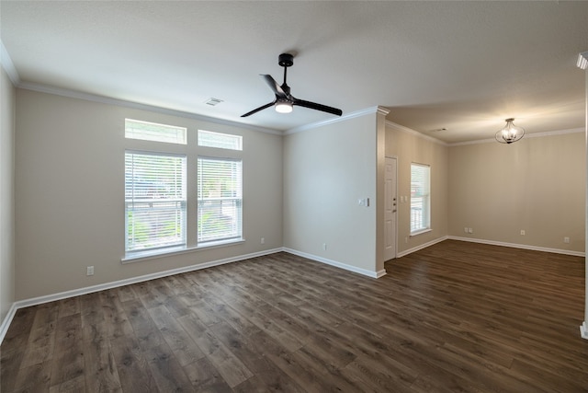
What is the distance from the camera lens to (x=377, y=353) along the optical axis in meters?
2.28

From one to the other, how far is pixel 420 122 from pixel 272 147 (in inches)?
123

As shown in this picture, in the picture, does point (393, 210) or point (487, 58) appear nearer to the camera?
point (487, 58)

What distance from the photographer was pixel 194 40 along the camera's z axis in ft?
7.41

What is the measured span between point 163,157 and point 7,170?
1800 millimetres

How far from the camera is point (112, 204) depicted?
3783mm

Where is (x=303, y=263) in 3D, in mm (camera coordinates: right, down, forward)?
(190, 1324, 5004)

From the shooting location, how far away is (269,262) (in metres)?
5.06

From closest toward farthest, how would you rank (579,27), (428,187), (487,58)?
(579,27) → (487,58) → (428,187)

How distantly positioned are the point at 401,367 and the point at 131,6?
3.50 metres

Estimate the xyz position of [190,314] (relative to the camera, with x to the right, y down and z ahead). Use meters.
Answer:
(-1.22, 1.39, 3.00)

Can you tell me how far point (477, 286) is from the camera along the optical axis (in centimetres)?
382

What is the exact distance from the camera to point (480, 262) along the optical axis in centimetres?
504

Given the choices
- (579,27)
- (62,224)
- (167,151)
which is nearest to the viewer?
(579,27)

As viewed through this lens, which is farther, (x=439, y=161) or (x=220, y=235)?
(x=439, y=161)

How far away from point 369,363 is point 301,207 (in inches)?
143

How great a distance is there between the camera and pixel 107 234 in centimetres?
375

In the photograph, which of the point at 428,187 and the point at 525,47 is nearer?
the point at 525,47

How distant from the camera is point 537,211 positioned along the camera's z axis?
5.98 m

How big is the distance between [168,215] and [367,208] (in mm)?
3403

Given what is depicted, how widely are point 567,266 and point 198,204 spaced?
23.0 feet

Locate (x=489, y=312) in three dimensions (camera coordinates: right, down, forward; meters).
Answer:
(2.33, 1.38, 3.03)

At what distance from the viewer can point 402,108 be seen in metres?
4.18
